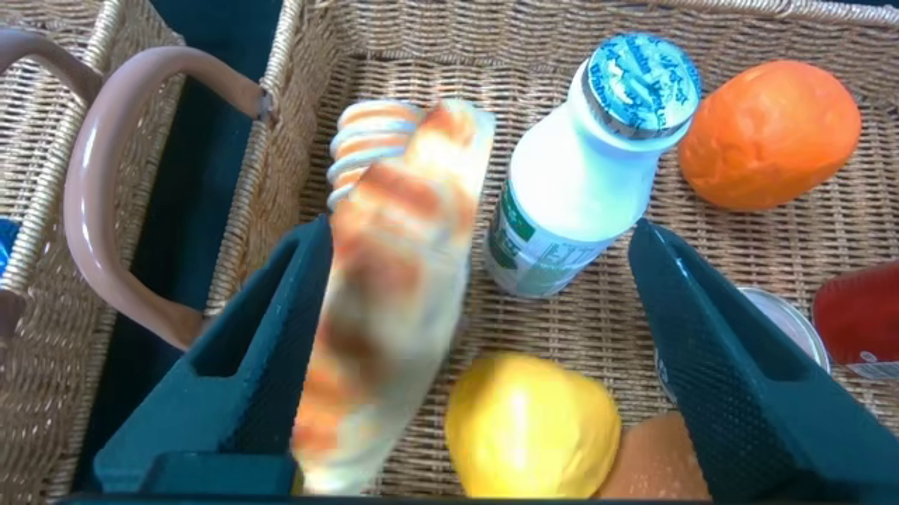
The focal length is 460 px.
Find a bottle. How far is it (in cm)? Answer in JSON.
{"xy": [585, 156], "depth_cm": 13.2}
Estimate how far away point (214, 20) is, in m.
0.302
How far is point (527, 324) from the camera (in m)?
0.247
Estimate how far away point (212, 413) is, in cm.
7.5
